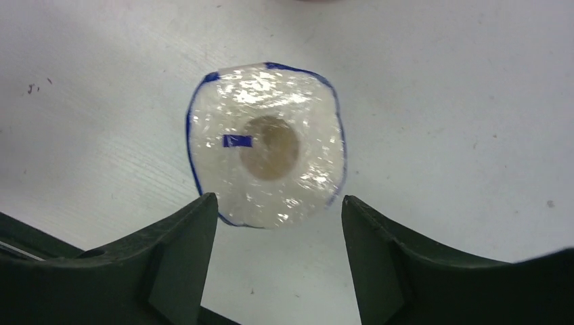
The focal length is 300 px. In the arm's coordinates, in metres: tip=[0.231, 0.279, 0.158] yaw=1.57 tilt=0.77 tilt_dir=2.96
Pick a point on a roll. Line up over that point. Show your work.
Roll: pixel (268, 149)
Spot straight below the gripper: (269, 184)
Gap right in the picture: about 0.000 m
Gap up in the picture: about 0.022 m
Picture right, in the arm's axes = (cos(yaw), sin(yaw)) = (cos(1.57), sin(1.57)) = (0.001, 1.000)
Picture up, in the arm's axes = (-sin(yaw), cos(yaw)) = (-1.000, 0.001)
Move = gap right * picture right + gap up * picture up = 0.000 * (0.001, 1.000) + 0.022 * (-1.000, 0.001) = (-0.022, 0.000) m
Target = tip + move = (0.231, 0.279) + (-0.022, 0.000) = (0.209, 0.279) m
Distance to move = sqrt((-0.022)^2 + 0.000^2) = 0.022 m
Lined up before the move (within 0.02 m)? 0.022 >= 0.02, so no
